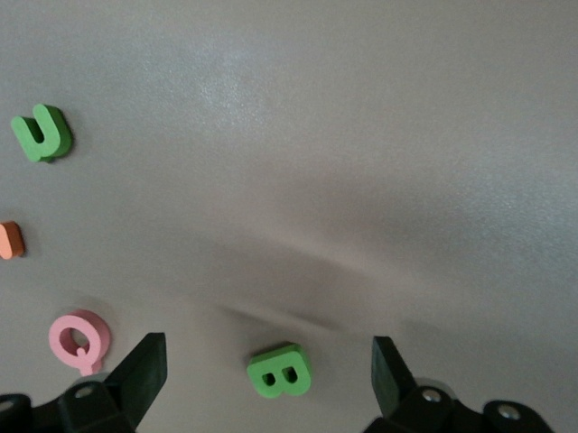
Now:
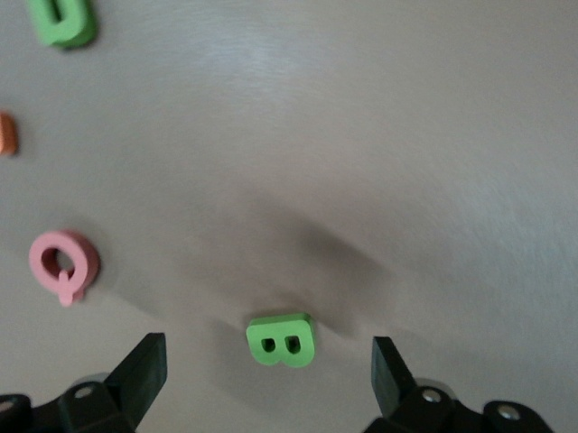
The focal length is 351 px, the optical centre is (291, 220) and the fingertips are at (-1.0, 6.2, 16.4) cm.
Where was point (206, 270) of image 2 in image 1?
[203, 322]
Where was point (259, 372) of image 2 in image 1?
[267, 405]
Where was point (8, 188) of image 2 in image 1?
[23, 283]
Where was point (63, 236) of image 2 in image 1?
[75, 317]
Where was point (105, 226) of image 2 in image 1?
[110, 301]
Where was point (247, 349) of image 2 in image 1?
[251, 387]
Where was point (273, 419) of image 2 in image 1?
out of view
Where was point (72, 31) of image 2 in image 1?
[54, 145]
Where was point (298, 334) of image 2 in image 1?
[293, 364]
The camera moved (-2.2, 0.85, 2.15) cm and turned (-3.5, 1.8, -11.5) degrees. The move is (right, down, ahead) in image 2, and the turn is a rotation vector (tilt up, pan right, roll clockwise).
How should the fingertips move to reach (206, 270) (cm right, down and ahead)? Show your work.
Match in image 1: (203, 322)
Lens distortion: small
Corrected for the turn = (203, 322) rotated by (3.5, -1.8, 11.5) degrees = (176, 280)
Disparity in x = 176 - 206 = -30 px
Pixels from centre = 176 - 291 = -115 px
Depth = (focal length * move right - pixels from centre * move ahead) / disparity = (351 * (-2.2) - (-115) * 2.15) / (-30) = (-772.2 - (-247.25)) / (-30) = -524.95 / (-30) = 17.5 cm
Right of the camera = (x - centre x) * depth / focal length = (206 - 291) * 17.5 / 351 = -4.2 cm
Down from the camera = (y - centre y) * depth / focal length = (270 - 220) * 17.5 / 351 = 2.5 cm
From the fingertips = (right, down, depth) - fingertips = (-4.2, 2.5, 17.5) - (-1.0, 6.2, 16.4) = (-3.2, -3.7, 1.1) cm
Is that point where the fingertips would close? no
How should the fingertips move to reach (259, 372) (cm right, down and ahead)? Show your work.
Match in image 1: (267, 405)
Lens distortion: small
Corrected for the turn = (267, 405) rotated by (3.5, -1.8, 11.5) degrees = (223, 370)
Disparity in x = 223 - 259 = -36 px
Pixels from centre = 223 - 291 = -68 px
Depth = (focal length * move right - pixels from centre * move ahead) / disparity = (351 * (-2.2) - (-68) * 2.15) / (-36) = (-772.2 - (-146.2)) / (-36) = -626 / (-36) = 17.4 cm
Right of the camera = (x - centre x) * depth / focal length = (259 - 291) * 17.4 / 351 = -1.6 cm
Down from the camera = (y - centre y) * depth / focal length = (372 - 220) * 17.4 / 351 = 7.5 cm
From the fingertips = (right, down, depth) - fingertips = (-1.6, 7.5, 17.4) - (-1.0, 6.2, 16.4) = (-0.6, 1.3, 1.0) cm
Is that point where the fingertips would close? maybe
